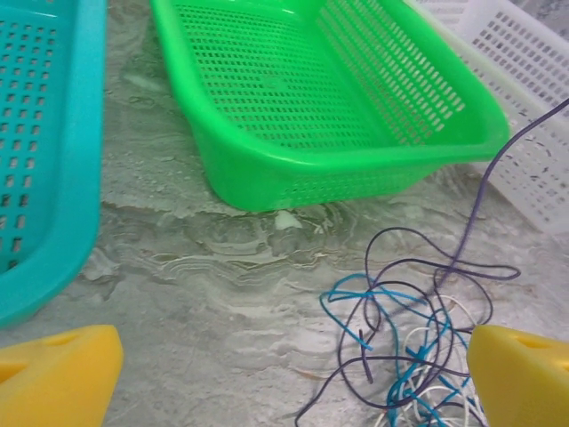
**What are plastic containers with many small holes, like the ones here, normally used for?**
Holding or storing small items

**What depth does the camera see point 551,315 at (metres)? Answer in JSON.**
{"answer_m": 0.311}

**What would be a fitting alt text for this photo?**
Colorful plastic baskets and a tangle of cords on a gray marbled surface, seen between two yellow gripper tips.

**Which has more distance from the camera: the green basket at 293,182 or point 428,205? Answer in JSON.**
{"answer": "point 428,205"}

**Tell me how far into the scene point 70,318 sits, measured from the camera. (in metres) Answer in JSON.**
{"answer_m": 0.186}

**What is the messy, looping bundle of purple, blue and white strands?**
It is a tangle of thin cords or strings.

